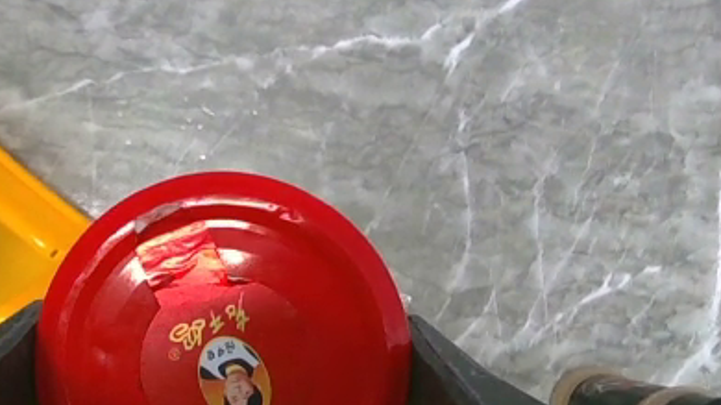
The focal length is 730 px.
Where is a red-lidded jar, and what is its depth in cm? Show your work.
Position in the image: (224, 322)
Edge pixels: (39, 360), (407, 360)
Apparent size = 407 - 39 = 368 px
Physical size ≈ 6.3 cm
Depth = focal length * physical size / apparent size = 730 * 6.3 / 368 = 12.5 cm
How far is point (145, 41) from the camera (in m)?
0.34
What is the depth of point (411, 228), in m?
0.34
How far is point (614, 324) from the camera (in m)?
0.34
